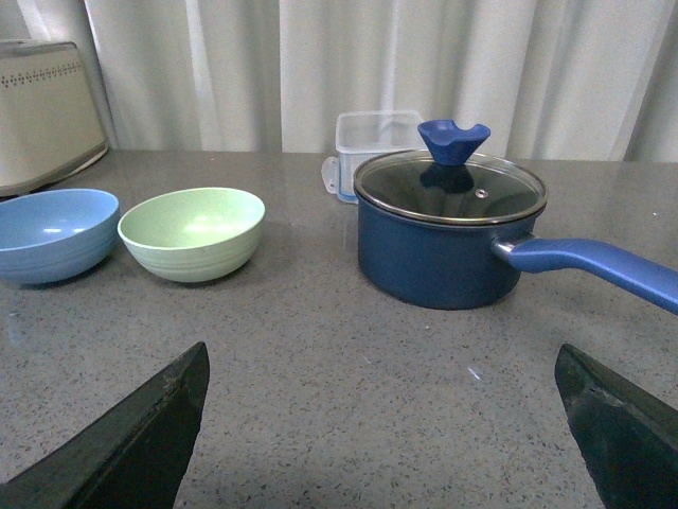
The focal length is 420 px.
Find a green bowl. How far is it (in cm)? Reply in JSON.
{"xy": [189, 235], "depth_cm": 44.7}
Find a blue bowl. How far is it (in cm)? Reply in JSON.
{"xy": [81, 239], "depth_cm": 37.2}
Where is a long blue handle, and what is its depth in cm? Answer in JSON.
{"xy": [648, 280], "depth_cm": 23.6}
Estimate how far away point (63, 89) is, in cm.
62.5
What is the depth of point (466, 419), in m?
0.267
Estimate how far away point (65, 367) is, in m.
0.309
